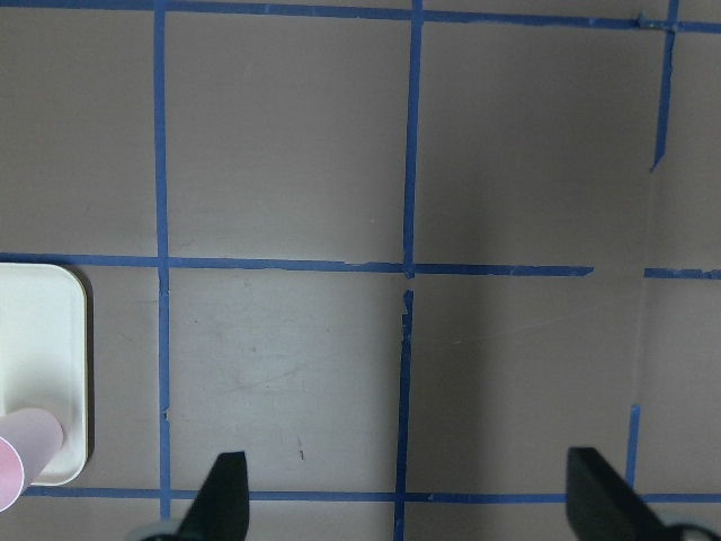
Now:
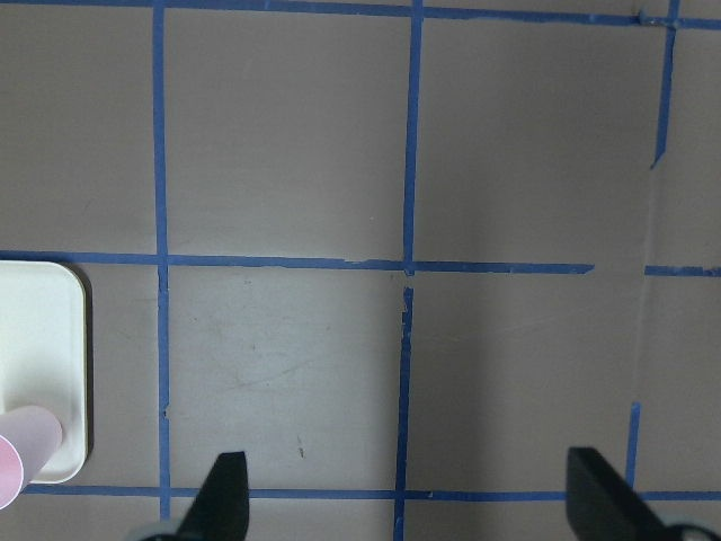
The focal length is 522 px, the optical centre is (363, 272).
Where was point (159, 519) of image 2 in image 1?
[159, 519]
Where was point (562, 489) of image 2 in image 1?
[563, 491]
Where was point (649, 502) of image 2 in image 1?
[649, 503]
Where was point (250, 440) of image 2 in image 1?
[251, 442]
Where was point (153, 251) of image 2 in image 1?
[154, 254]
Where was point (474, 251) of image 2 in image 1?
[474, 254]
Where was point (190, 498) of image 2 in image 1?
[191, 500]
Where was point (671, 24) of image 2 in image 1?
[670, 27]
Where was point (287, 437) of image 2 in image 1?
[288, 440]
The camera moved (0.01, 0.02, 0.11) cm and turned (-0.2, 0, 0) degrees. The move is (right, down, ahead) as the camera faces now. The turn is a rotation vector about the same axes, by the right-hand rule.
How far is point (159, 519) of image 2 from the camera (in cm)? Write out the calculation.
Match in image 1: (159, 519)
Lens distortion: small
Corrected for the turn = (159, 519) rotated by (0.2, 0, 0) degrees = (159, 517)
Parallax in y = 517 - 519 = -2 px, too small to triangulate
Estimated depth: about 54.1 cm
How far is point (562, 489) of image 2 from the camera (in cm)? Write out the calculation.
Match in image 1: (563, 491)
Lens distortion: small
Corrected for the turn = (563, 491) rotated by (0.2, 0, 0) degrees = (563, 489)
Parallax in x = 563 - 562 = 1 px, too small to triangulate
Estimated depth: about 54.9 cm
